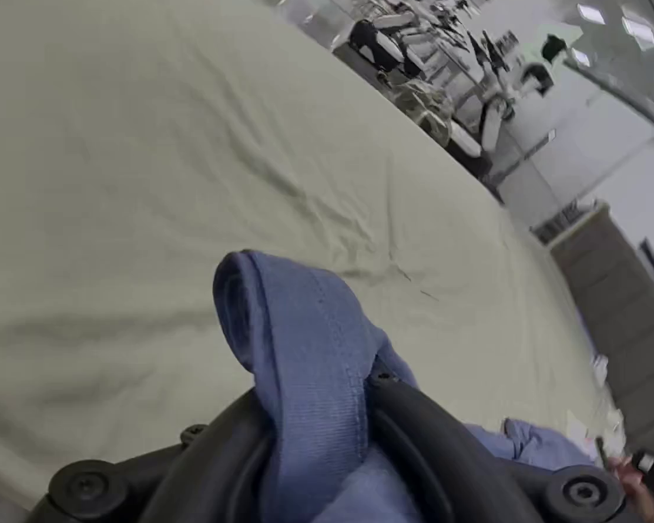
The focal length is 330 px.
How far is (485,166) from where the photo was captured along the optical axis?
8.486ft

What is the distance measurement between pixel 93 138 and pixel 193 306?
210 mm

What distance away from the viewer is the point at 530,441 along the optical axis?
0.397m

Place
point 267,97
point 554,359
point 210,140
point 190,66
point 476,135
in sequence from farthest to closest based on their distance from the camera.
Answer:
point 476,135
point 554,359
point 267,97
point 190,66
point 210,140

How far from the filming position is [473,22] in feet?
14.706

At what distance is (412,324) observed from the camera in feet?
1.406

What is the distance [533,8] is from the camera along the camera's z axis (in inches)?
156.12

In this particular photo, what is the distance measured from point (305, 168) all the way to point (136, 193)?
267mm

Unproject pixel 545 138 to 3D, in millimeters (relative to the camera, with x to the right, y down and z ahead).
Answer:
(2462, -1316, 3033)

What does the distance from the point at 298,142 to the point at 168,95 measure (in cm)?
22.3

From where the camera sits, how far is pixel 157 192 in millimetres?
304

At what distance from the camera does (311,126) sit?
0.585 m

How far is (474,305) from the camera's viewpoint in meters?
0.566

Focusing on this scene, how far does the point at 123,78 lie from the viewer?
350 millimetres

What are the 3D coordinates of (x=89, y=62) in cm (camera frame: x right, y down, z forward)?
(-32.9, -25.2, 32.0)

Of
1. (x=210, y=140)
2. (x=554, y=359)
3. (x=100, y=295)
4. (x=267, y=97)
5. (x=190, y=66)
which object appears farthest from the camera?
(x=554, y=359)

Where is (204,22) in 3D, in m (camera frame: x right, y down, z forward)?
(-0.292, -0.532, 0.594)

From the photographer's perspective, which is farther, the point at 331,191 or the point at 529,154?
the point at 529,154

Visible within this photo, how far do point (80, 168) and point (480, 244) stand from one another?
2.635ft

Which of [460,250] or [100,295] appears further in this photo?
[460,250]

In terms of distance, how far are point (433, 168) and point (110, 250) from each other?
86.9 cm

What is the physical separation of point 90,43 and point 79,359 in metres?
0.445

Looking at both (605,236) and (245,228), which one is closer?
(245,228)
